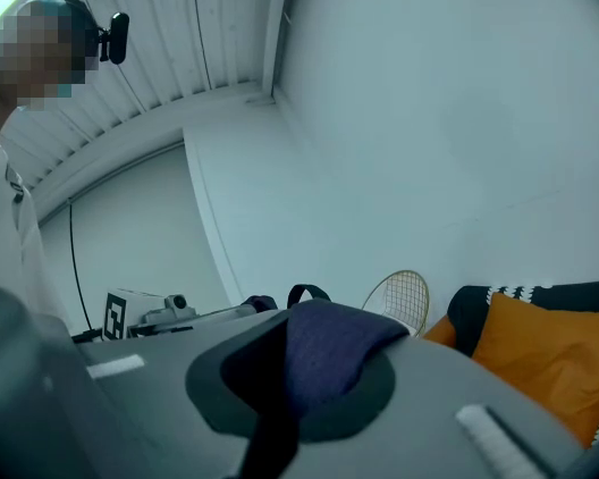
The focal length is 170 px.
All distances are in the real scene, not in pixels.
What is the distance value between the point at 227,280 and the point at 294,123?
174.3cm

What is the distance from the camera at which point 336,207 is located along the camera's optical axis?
1.568 meters

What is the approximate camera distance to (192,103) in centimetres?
147.9

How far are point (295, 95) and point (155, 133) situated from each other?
164.4 centimetres

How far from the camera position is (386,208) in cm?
104.7

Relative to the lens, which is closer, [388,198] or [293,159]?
[388,198]

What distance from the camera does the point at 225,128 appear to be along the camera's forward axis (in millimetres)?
1618

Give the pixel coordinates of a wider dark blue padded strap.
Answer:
[330,353]

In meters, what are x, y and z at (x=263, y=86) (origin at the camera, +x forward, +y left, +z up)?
(1.608, 0.435, 1.834)

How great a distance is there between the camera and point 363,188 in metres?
1.174

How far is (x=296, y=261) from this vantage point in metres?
1.573

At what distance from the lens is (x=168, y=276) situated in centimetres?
155.6

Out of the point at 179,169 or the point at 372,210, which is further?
the point at 179,169

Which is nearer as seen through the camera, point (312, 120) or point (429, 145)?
point (429, 145)

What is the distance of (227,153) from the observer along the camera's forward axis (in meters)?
1.589

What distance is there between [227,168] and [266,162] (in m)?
0.397

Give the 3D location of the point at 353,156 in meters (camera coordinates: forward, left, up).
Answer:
(1.142, -0.396, 0.608)

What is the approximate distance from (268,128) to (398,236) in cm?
172.5
